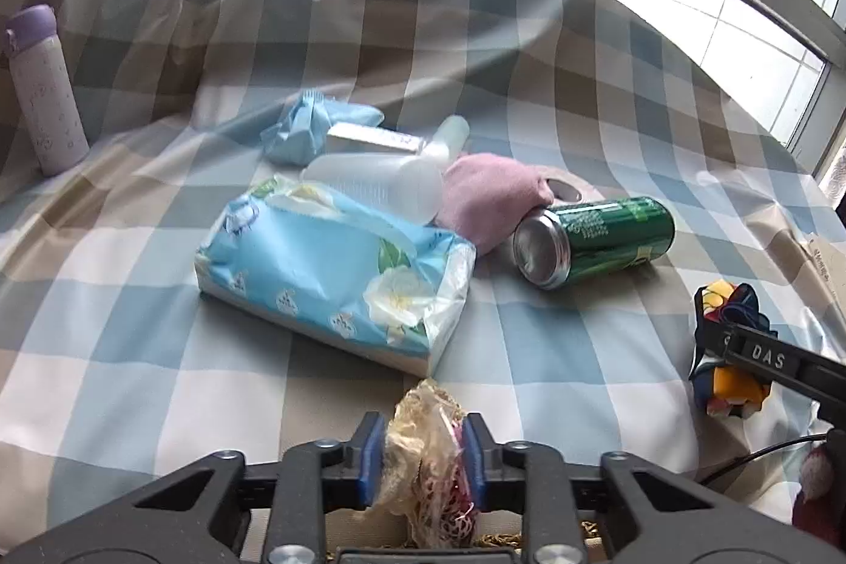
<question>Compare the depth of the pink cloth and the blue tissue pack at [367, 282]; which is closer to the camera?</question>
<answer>Of the pink cloth and the blue tissue pack at [367, 282], the shallower in depth is the blue tissue pack.</answer>
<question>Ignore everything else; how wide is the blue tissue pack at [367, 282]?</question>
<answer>The estimated width of the blue tissue pack at [367, 282] is 2.9 inches.</answer>
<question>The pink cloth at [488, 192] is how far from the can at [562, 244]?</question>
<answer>Measured point to point, the can at [562, 244] and the pink cloth at [488, 192] are 2.4 inches apart.</answer>
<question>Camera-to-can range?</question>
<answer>From the viewpoint of this photo, the can is 10.8 inches away.</answer>
